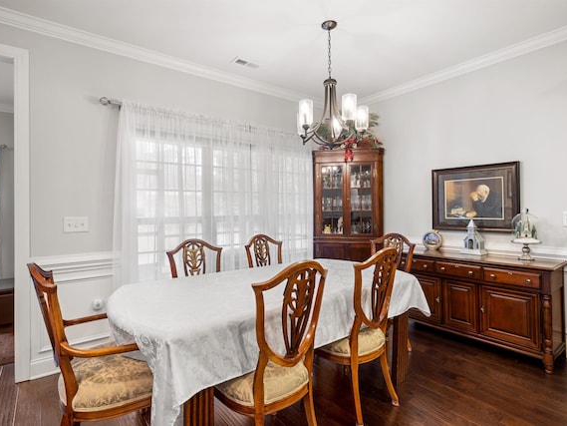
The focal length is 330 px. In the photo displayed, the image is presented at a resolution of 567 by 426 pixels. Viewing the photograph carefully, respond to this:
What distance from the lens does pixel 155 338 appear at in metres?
1.38

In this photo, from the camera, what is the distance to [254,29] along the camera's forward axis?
2797mm

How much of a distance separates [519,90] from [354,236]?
7.46 feet

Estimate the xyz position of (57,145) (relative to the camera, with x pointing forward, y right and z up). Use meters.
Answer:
(2.72, -1.91, 0.57)

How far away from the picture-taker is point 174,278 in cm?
243

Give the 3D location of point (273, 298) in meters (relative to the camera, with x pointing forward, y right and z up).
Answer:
(1.87, -0.06, -0.49)

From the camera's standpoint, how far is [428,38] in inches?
118

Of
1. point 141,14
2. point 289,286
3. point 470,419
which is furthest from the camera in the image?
point 141,14

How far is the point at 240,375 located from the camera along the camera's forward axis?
1587 millimetres

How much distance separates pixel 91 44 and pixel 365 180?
3.31 m

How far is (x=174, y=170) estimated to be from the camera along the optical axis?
327 cm

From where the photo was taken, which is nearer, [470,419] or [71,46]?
[470,419]

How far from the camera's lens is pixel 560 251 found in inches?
117

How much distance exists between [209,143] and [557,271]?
342cm

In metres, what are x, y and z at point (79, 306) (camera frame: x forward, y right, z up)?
(2.82, -1.79, -0.82)

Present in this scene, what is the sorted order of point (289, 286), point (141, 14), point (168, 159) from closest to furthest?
point (289, 286) < point (141, 14) < point (168, 159)

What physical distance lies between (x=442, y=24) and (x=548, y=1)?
0.70 m

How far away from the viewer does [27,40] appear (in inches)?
102

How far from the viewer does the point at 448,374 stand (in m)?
2.63

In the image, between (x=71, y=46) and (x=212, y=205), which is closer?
(x=71, y=46)

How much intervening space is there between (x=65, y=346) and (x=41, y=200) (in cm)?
180

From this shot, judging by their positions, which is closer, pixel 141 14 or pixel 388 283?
pixel 388 283

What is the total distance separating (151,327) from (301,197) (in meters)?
3.13
